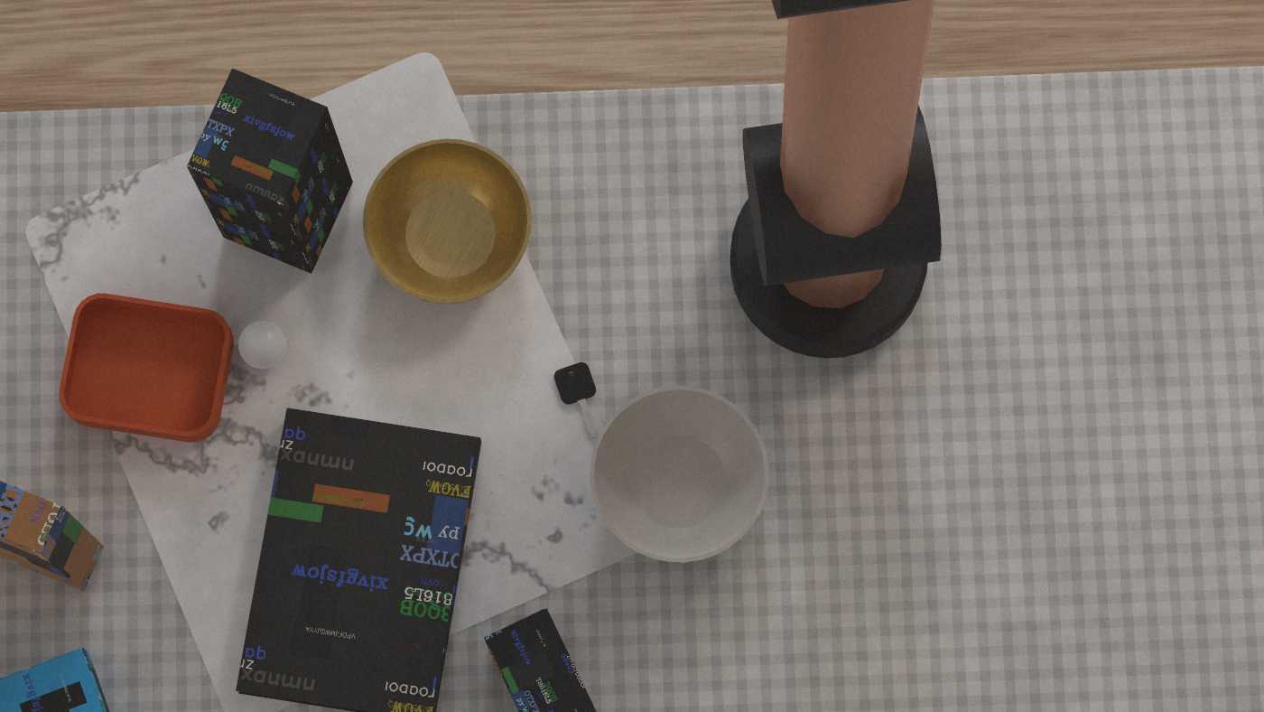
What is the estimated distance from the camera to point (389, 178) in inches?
97.66

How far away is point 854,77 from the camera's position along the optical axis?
1993 millimetres

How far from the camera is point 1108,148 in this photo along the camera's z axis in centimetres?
251.3

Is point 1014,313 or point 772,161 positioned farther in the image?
point 1014,313

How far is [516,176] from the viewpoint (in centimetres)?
246.7

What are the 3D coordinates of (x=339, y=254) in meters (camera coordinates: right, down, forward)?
(-0.208, -0.072, 2.502)

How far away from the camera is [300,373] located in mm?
2485

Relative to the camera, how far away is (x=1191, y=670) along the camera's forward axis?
243.6cm

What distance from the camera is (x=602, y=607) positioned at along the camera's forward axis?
8.034ft

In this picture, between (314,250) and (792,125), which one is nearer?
(792,125)

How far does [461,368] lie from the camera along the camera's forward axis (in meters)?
2.484

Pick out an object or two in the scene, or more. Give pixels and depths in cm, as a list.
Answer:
- bowl (447, 220): 250.2 cm

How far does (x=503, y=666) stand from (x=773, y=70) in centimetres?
120.6

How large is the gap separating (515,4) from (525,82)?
82 millimetres

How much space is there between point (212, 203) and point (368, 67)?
1080mm

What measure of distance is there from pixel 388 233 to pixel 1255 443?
0.629 m

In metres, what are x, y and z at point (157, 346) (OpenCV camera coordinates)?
(-0.336, -0.007, 2.487)
